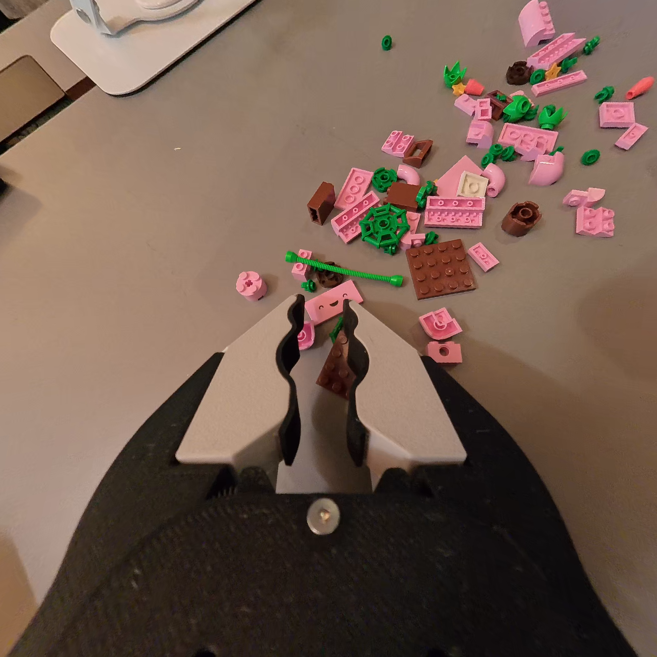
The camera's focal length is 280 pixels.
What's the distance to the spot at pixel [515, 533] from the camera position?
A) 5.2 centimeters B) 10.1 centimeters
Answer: A)
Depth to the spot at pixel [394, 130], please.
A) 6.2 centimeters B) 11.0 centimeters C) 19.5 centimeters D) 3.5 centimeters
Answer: C)
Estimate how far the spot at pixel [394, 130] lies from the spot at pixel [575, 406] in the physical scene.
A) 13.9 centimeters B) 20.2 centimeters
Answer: B)
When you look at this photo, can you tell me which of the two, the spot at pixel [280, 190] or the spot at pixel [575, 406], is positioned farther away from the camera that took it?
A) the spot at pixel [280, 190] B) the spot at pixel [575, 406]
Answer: A)
